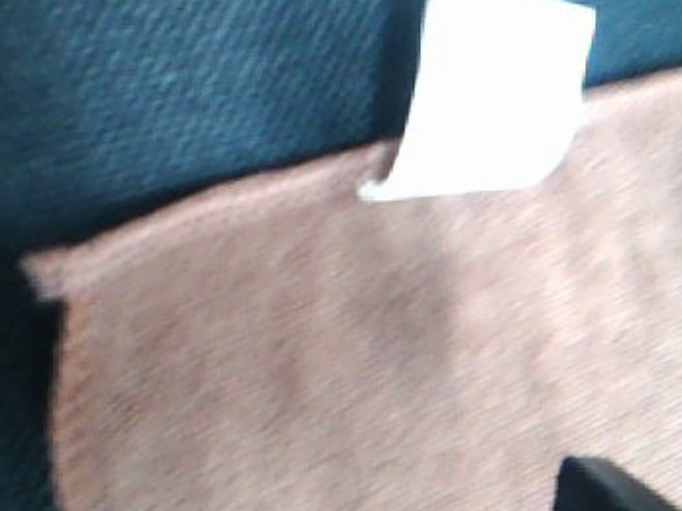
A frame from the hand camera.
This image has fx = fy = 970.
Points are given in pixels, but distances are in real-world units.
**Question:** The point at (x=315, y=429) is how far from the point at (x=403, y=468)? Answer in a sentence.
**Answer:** The vector from the point at (x=403, y=468) to the point at (x=315, y=429) has a length of 0.016 m.

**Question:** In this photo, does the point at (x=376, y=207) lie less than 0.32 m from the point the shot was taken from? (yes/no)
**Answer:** Yes

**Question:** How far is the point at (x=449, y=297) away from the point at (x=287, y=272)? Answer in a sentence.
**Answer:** Going straight from the point at (x=449, y=297) to the point at (x=287, y=272) covers 0.025 m.

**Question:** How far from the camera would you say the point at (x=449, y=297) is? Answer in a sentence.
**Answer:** The depth of the point at (x=449, y=297) is 0.140 m.

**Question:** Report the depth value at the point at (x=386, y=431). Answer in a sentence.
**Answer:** From the lens, the point at (x=386, y=431) is about 0.134 m away.

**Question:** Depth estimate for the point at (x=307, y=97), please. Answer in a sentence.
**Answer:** The point at (x=307, y=97) appears at a camera distance of 0.131 m.

